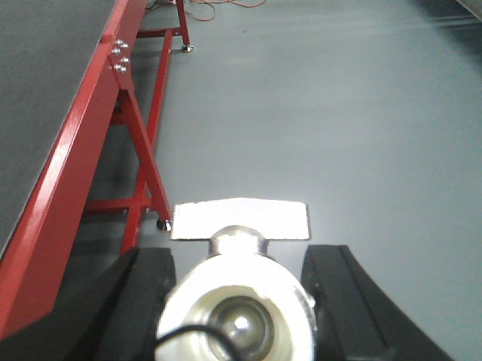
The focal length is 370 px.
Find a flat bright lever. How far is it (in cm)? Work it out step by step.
Position in the image: (241, 218)
Opposite edges: (173, 219), (308, 219)
Apparent span = 308 - 173 = 135 px
Actual span ≈ 8.7 cm
Depth = focal length * actual span / apparent span = 370 * 8.7 / 135 = 23.8 cm
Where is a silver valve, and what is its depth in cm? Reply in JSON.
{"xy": [237, 297], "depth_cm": 11.6}
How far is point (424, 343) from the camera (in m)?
0.08
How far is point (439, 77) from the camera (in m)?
1.99
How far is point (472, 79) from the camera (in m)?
1.96
